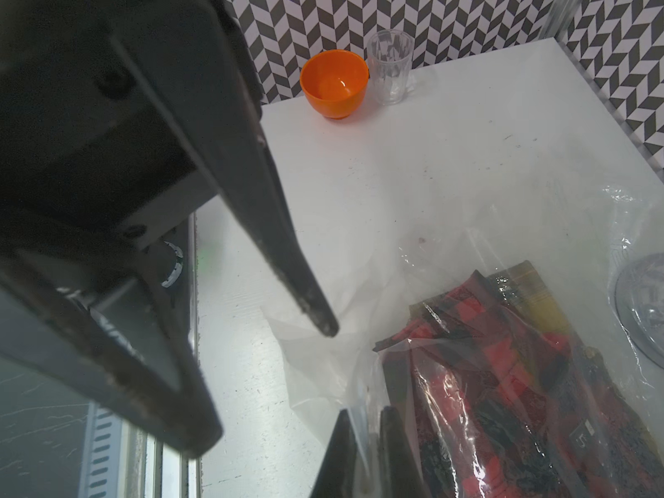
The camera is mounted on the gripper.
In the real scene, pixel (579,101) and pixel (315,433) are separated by 0.661 m, point to point.
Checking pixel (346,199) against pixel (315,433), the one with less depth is pixel (315,433).
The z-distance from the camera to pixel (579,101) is 0.489 m.
